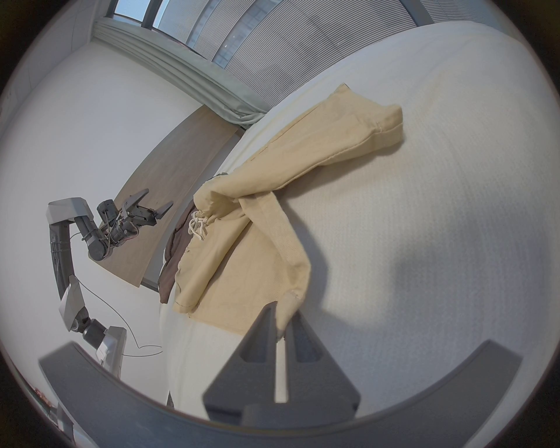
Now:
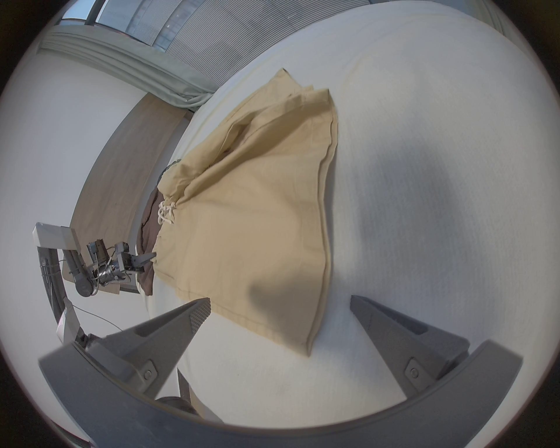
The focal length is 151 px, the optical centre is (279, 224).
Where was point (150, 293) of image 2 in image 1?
[166, 301]
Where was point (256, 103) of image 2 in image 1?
[313, 119]
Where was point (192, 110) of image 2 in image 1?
[243, 128]
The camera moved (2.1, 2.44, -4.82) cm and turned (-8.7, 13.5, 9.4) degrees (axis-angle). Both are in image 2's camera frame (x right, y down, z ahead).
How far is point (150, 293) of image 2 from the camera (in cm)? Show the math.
In image 1: (166, 301)
Lens distortion: too large to triangulate
Depth ≈ 35.4 cm
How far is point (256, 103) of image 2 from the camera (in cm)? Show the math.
In image 1: (313, 119)
Lens distortion: too large to triangulate
Depth ≈ 24.4 cm
